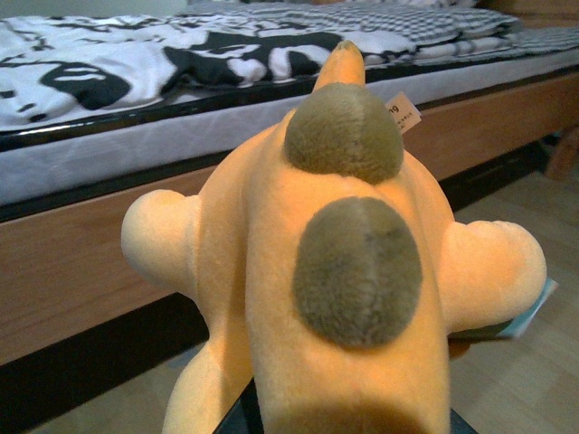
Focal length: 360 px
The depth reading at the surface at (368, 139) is 0.063 m.
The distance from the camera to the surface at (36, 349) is 0.381 m.
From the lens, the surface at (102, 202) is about 0.342 m away.
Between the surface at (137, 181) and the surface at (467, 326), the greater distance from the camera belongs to the surface at (137, 181).
